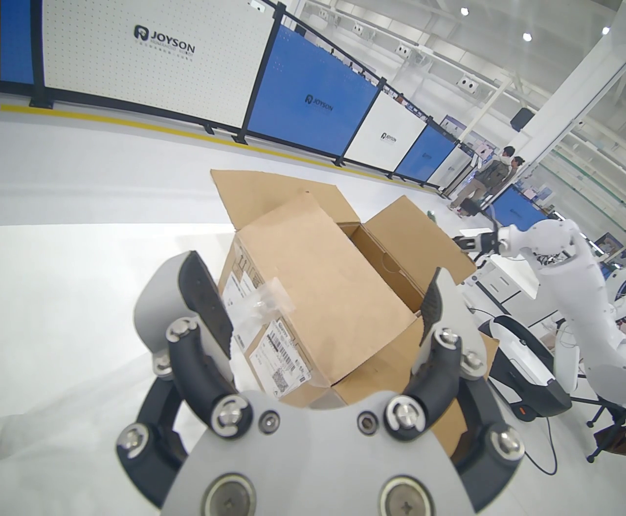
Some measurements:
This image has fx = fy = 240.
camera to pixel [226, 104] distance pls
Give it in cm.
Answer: Estimated at 205.8 cm.
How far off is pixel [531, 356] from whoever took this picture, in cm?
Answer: Looks like 149.4 cm.
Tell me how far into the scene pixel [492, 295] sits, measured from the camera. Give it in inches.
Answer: Depth: 102.5 in.
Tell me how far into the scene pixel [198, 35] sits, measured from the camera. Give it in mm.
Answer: Close to 1596 mm.
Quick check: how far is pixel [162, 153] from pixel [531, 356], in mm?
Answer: Just about 2950 mm.
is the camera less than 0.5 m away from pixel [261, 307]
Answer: yep
